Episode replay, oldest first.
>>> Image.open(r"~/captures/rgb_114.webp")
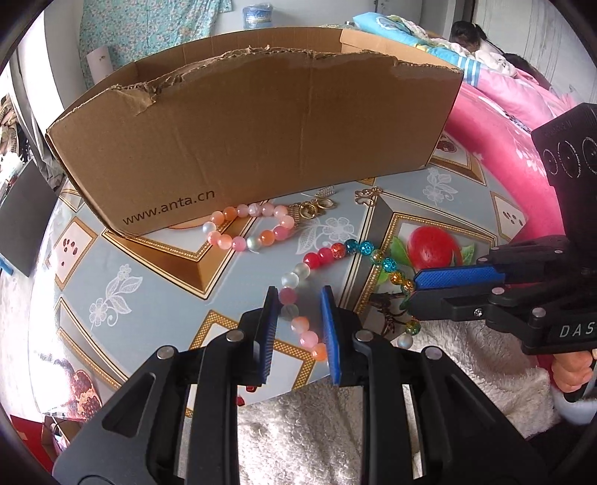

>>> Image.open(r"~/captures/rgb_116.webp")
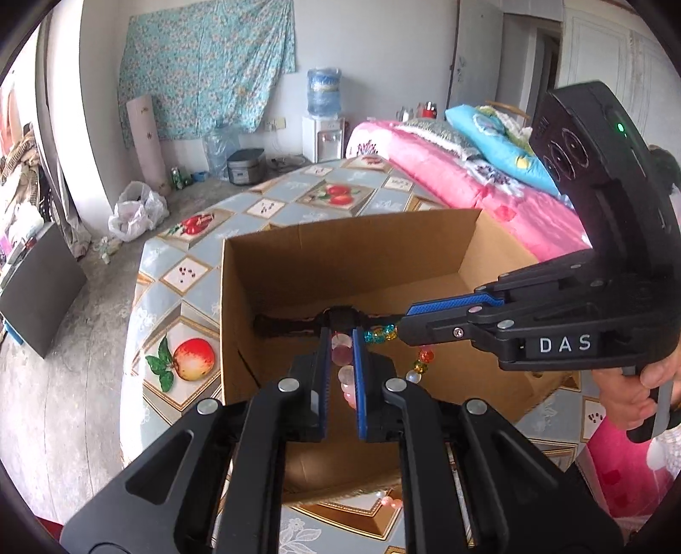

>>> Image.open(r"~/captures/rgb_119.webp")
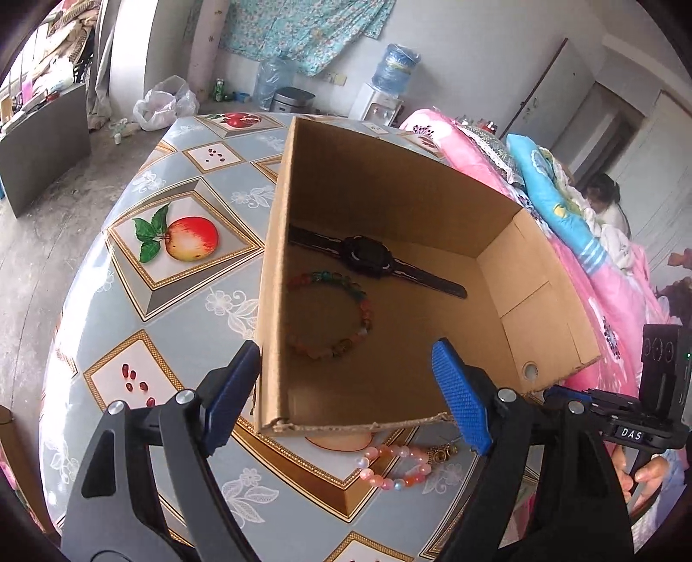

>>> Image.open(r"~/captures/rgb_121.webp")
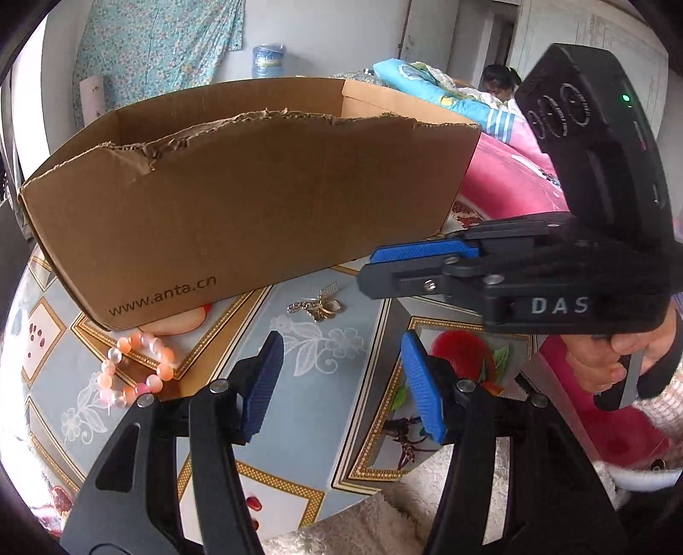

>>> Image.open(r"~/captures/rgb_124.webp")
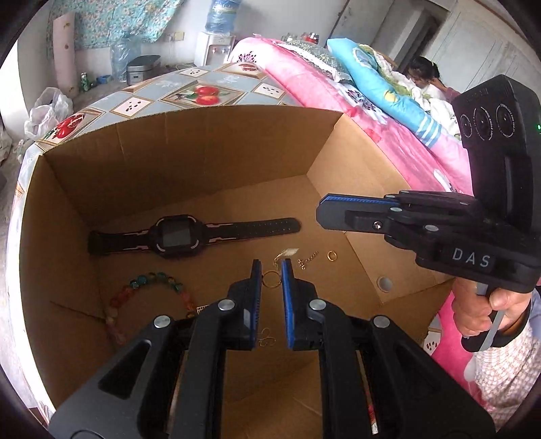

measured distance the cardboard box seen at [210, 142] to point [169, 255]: 10.9 centimeters.
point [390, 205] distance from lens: 10.6 centimeters.
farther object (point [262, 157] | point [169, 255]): Point [262, 157].
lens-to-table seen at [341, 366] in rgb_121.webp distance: 13.9 centimeters.
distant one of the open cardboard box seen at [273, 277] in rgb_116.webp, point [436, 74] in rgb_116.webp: Point [436, 74] in rgb_116.webp.
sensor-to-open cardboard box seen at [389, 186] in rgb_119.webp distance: 25.8 centimeters.
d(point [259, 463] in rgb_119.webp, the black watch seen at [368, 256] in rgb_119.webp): 21.1 centimeters.
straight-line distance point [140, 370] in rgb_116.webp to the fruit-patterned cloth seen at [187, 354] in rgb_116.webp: 7.2 centimeters.
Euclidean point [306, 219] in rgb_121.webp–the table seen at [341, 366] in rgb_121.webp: 8.6 centimeters.
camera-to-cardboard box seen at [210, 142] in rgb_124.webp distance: 17.0 centimeters.
